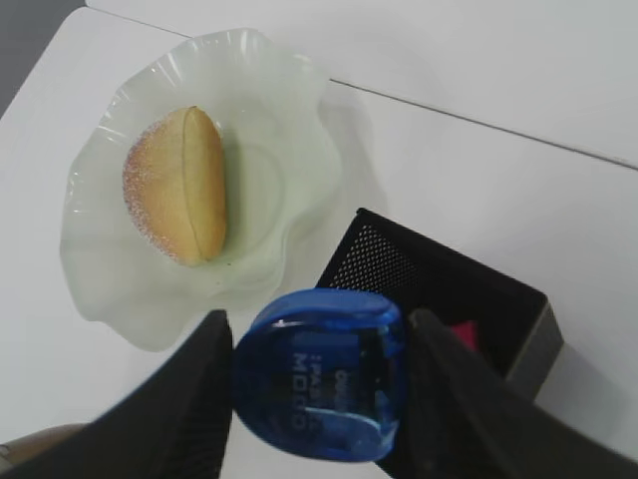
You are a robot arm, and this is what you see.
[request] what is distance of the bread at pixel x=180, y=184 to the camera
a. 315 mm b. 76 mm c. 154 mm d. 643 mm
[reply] a
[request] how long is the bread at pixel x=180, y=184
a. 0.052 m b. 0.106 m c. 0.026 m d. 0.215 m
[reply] b
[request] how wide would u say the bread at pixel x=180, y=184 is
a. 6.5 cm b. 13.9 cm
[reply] a
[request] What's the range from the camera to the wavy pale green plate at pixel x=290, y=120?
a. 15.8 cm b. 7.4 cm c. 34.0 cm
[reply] c
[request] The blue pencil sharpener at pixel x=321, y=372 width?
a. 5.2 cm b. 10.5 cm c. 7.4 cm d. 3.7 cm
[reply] d
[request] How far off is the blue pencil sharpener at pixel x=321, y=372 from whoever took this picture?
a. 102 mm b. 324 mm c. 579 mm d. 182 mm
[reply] a
